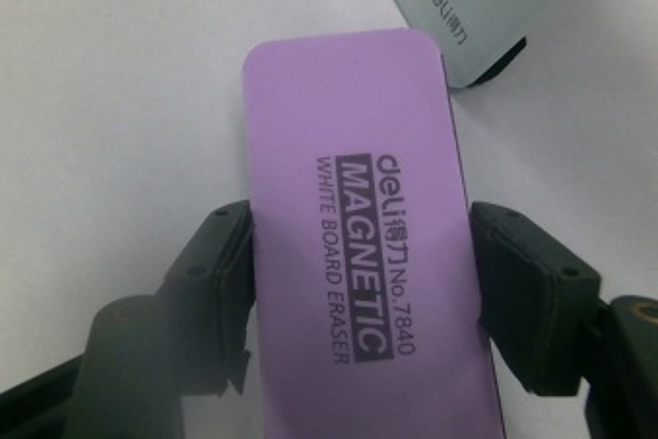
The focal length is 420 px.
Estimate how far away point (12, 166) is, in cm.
12.8
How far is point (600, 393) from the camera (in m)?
0.062
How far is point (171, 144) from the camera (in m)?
0.129
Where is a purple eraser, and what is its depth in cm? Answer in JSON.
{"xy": [377, 362], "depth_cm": 7.8}
